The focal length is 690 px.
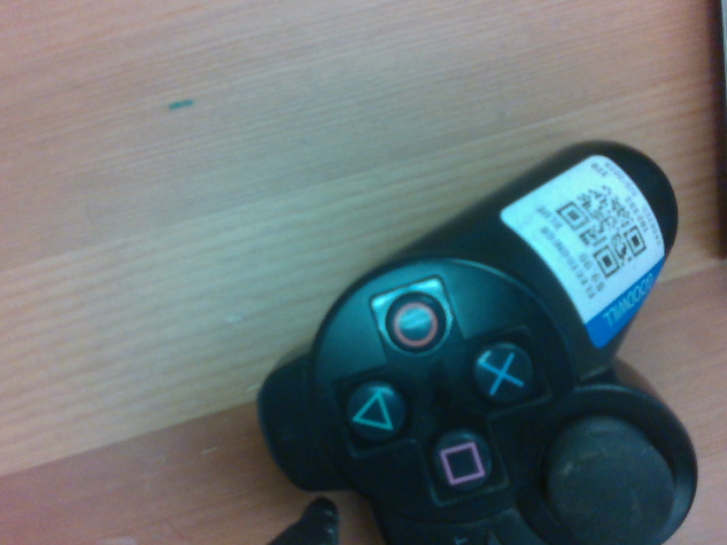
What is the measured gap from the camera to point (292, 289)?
15.9 cm

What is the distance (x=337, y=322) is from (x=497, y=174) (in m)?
0.063

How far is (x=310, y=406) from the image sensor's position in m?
0.124

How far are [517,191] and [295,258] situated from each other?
0.177 feet

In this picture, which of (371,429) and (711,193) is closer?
(371,429)

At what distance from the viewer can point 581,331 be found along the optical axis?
0.118 m

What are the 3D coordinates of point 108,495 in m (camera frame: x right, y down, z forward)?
(-0.057, 0.050, 0.158)

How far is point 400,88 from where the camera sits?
0.160 metres

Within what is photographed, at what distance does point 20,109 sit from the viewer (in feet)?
0.512

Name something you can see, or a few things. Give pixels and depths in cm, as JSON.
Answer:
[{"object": "gamepad", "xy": [450, 342], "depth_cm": 11.6}]

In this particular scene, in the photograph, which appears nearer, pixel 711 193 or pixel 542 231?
pixel 542 231

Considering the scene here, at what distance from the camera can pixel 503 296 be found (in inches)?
4.53

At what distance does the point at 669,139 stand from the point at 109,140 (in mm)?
128

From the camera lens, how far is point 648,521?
11.0 centimetres

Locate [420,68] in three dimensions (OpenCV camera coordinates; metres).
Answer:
(0.013, -0.047, 0.161)

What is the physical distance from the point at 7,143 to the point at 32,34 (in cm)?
2.5

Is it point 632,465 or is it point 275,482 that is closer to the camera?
point 632,465

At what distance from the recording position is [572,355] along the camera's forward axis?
0.116 m
